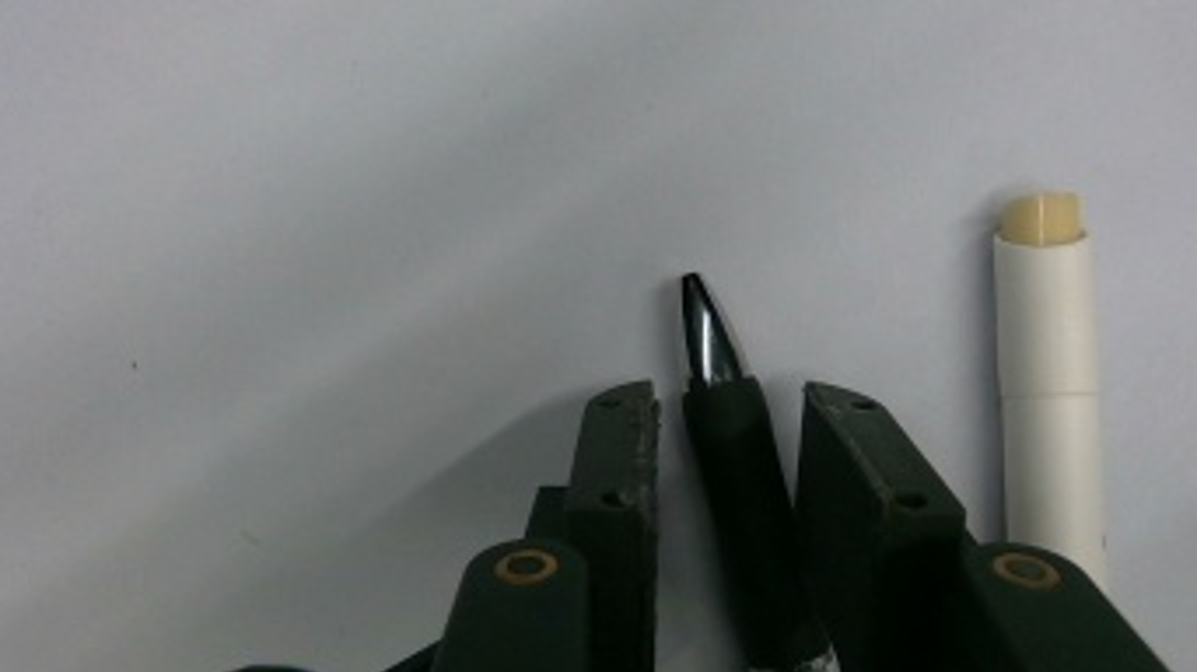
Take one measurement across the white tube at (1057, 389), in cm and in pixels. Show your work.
Physical span ~ 1.3 cm
Endpoints: (998, 393), (1096, 388)
Apparent span = sqrt((1096 - 998)**2 + (393 - 388)**2) = 98 px
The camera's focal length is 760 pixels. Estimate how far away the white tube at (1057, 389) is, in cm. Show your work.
Distance from the camera = focal length * physical span / apparent span = 760 * 1.3 / 98 = 10.1 cm
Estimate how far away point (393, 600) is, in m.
0.110
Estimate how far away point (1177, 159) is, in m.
0.116
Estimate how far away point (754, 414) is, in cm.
9.3
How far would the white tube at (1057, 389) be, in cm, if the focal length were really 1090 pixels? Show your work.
Distance from the camera = focal length * physical span / apparent span = 1090 * 1.3 / 98 = 14.5 cm
